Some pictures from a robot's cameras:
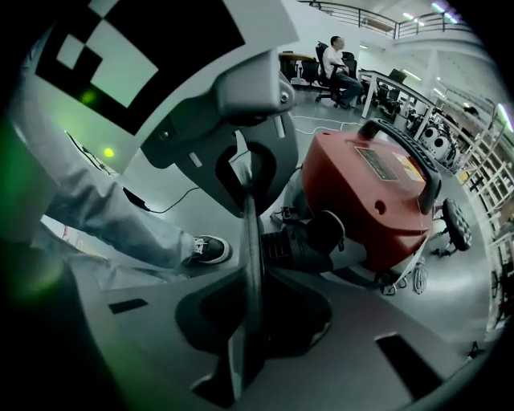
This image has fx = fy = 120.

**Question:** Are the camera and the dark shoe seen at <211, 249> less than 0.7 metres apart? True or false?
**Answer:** true

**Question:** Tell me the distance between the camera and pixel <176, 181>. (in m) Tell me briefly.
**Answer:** Roughly 0.704 metres.

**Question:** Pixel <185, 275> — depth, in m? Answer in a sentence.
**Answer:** The depth is 0.415 metres.

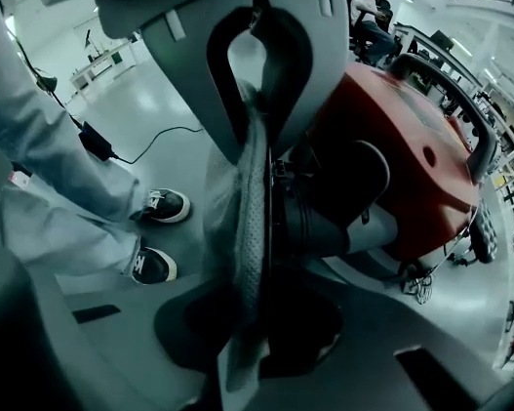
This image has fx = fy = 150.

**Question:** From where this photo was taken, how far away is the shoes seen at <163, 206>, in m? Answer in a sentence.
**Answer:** I'd estimate 0.419 metres.

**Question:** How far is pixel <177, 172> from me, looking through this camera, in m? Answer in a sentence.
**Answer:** That's 0.514 metres.

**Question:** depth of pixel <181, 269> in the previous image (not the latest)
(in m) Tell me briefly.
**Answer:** Estimated at 0.443 metres.

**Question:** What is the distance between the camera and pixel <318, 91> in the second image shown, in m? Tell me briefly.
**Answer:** Roughly 0.053 metres from the viewpoint.

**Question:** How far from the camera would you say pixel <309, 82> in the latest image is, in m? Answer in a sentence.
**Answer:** I'd estimate 0.050 metres.

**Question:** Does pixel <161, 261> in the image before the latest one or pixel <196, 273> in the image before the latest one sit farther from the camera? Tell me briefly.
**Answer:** Farther: pixel <196, 273> in the image before the latest one

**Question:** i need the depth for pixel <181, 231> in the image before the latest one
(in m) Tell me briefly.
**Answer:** Roughly 0.421 metres.

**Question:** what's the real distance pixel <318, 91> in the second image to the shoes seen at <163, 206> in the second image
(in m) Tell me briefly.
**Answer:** Roughly 0.492 metres.

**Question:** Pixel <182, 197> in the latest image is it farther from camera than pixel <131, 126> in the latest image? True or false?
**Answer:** false

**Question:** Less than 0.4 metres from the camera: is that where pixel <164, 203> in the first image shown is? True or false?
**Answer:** false

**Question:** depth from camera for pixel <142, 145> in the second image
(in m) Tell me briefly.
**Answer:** Estimated at 0.558 metres.

